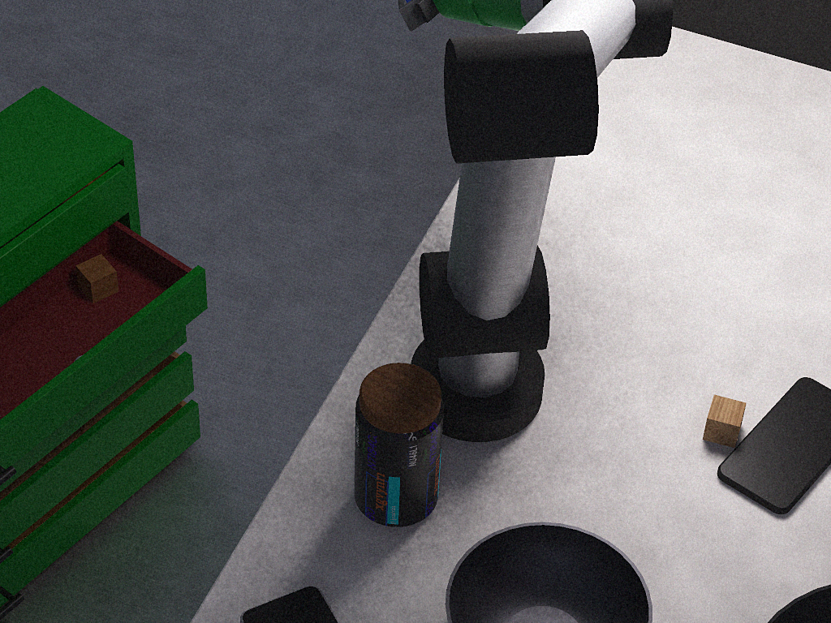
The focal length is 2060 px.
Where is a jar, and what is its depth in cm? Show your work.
Location: (398, 444)
Edge pixels: (354, 443), (440, 445)
Span in pixels = √((440 - 354)² + (445 - 443)²) = 86 px
True span ≈ 7.0 cm
Depth = focal length × true span / span in pixels = 2060 × 7.0 / 86 = 167.7 cm
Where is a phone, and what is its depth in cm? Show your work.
Location: (784, 448)
Edge pixels: (760, 421), (821, 474)
Span in pixels = √((821 - 760)² + (474 - 421)²) = 81 px
True span ≈ 7.3 cm
Depth = focal length × true span / span in pixels = 2060 × 7.3 / 81 = 185.7 cm
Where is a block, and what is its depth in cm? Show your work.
Location: (724, 421)
Edge pixels: (718, 443), (729, 399)
Span in pixels = √((729 - 718)² + (443 - 399)²) = 45 px
True span ≈ 4.0 cm
Depth = focal length × true span / span in pixels = 2060 × 4.0 / 45 = 183.1 cm
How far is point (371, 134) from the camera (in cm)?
330.6
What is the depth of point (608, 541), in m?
1.67
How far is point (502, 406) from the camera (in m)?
1.78
